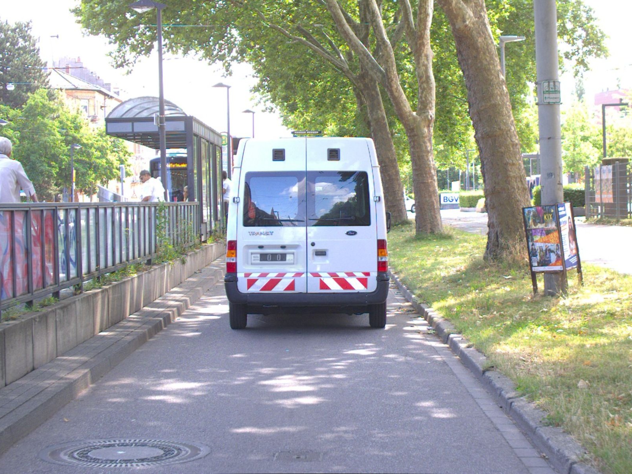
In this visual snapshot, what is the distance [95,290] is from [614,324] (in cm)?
557

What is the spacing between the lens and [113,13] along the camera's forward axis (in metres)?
41.4

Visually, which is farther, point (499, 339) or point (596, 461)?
point (499, 339)

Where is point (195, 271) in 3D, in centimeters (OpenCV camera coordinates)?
(-211, 59, 2370)

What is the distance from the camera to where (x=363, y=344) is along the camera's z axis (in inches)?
577

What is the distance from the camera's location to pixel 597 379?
35.1 feet

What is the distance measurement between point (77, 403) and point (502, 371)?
361 cm

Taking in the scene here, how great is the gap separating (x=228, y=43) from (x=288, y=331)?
27.7 m

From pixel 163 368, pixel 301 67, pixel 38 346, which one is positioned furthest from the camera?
pixel 301 67

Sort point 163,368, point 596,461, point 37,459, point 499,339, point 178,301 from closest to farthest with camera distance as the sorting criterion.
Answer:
point 596,461, point 37,459, point 163,368, point 499,339, point 178,301

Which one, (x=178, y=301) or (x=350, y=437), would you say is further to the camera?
(x=178, y=301)

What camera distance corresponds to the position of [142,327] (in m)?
15.4

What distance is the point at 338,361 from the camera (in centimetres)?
1305

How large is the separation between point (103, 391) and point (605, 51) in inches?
1576

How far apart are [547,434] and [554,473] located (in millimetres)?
839

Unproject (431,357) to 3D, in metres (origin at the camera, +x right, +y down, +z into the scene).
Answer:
(1.14, 1.19, 13.40)

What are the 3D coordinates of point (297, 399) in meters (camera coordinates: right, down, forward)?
(-0.14, 1.25, 10.51)

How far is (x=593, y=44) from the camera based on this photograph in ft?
163

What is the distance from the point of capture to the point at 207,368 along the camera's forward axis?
12.7 metres

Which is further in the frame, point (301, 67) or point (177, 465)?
point (301, 67)

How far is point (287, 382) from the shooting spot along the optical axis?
11529 millimetres

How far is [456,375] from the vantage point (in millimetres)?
12031

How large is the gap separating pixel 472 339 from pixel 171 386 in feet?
13.3
